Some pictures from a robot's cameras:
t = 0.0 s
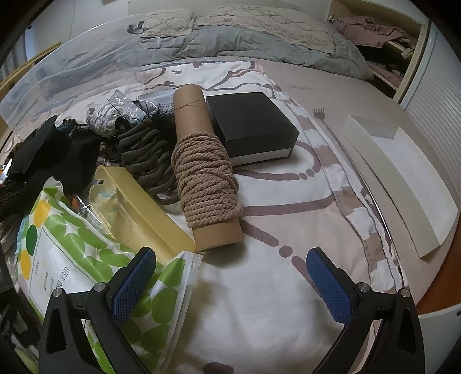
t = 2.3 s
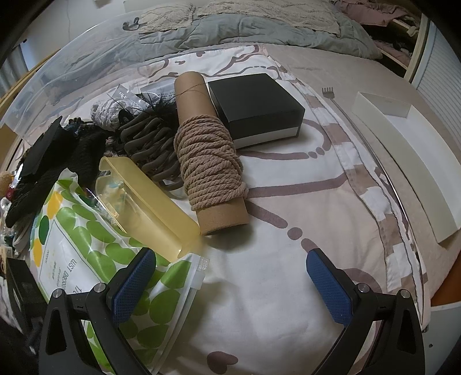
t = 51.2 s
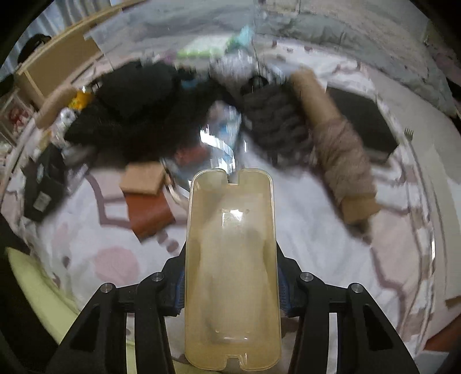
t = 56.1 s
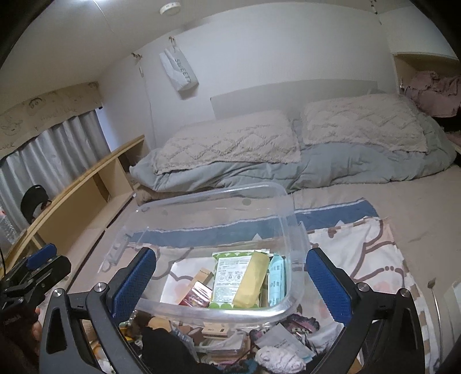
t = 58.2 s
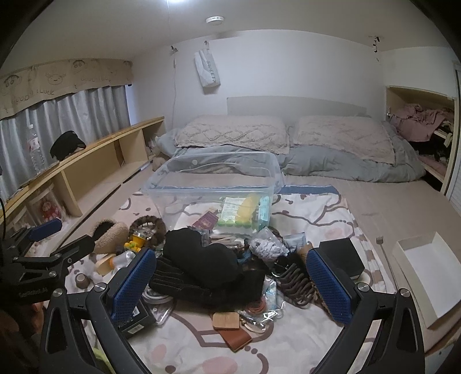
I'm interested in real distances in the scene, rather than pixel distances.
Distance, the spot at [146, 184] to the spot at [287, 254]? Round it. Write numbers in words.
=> forty-two centimetres
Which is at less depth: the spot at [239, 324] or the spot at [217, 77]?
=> the spot at [239, 324]
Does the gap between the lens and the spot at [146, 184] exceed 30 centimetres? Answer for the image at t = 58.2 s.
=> yes
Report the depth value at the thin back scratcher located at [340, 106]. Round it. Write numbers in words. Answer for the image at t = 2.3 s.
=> twenty-seven centimetres
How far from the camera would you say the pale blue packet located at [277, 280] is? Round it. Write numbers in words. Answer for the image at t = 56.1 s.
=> twenty-nine centimetres
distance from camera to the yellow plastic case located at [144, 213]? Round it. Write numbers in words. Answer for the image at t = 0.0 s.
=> twelve centimetres
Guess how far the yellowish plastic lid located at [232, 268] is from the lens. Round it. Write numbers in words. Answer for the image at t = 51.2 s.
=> eight centimetres
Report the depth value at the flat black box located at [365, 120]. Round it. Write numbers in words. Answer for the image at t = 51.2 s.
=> seventeen centimetres
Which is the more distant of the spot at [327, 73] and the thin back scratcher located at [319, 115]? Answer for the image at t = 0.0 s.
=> the spot at [327, 73]
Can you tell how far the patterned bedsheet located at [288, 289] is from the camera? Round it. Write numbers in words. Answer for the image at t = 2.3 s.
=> twelve centimetres
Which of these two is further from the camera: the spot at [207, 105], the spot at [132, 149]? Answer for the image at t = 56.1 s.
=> the spot at [132, 149]
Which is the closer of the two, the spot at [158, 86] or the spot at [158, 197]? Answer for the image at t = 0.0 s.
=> the spot at [158, 197]
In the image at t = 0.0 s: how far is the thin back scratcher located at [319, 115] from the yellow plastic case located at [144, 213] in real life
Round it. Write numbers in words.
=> thirty-nine centimetres
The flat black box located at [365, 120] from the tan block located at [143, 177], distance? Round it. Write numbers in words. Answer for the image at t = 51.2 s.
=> twenty-eight centimetres
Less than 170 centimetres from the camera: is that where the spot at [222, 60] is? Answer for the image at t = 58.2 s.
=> yes
